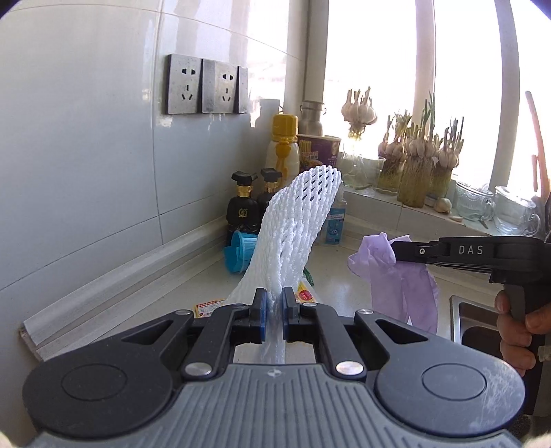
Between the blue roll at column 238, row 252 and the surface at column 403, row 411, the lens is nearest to the surface at column 403, row 411.
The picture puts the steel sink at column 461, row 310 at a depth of 33.9 centimetres.
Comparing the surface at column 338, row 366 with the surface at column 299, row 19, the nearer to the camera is the surface at column 338, row 366.
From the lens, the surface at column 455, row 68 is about 39.7 centimetres away.
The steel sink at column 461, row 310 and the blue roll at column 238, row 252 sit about 39.5 centimetres from each other.
